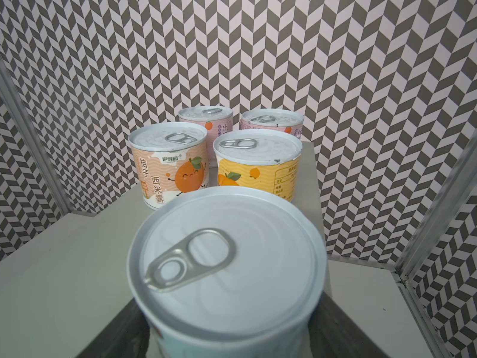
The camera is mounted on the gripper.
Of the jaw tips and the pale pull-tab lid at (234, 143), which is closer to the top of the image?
The pale pull-tab lid at (234, 143).
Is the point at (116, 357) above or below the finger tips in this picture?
Below.
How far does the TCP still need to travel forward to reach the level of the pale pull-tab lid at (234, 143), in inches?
About 4.3 in.
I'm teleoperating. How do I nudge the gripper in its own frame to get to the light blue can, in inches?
Right by 0.1 in, up by 1.3 in and back by 0.3 in.
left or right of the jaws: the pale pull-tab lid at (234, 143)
Right.
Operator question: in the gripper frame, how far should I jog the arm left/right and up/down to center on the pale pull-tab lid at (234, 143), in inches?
Right by 0.5 in and up by 1.7 in.
